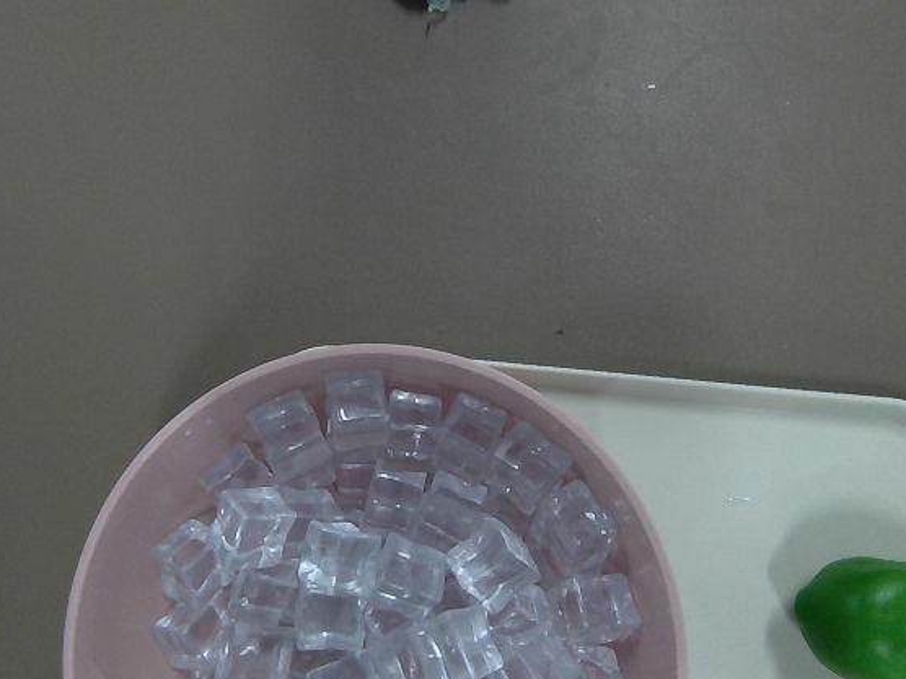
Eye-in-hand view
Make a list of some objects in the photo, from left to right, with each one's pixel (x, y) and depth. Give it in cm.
1. clear plastic cube: [240, 468]; 29.1 cm
2. clear plastic cube: [251, 526]; 27.9 cm
3. clear plastic cube: [297, 451]; 28.0 cm
4. clear plastic cube: [334, 622]; 28.0 cm
5. clear plastic cube: [338, 557]; 28.1 cm
6. clear plastic cube: [357, 414]; 26.8 cm
7. clear plastic cube: [393, 497]; 28.8 cm
8. clear plastic cube: [411, 575]; 27.9 cm
9. clear plastic cube: [414, 419]; 27.8 cm
10. clear plastic cube: [470, 432]; 27.5 cm
11. clear plastic cube: [494, 562]; 27.3 cm
12. clear plastic cube: [525, 464]; 27.0 cm
13. clear plastic cube: [569, 533]; 27.0 cm
14. clear plastic cube: [593, 609]; 27.0 cm

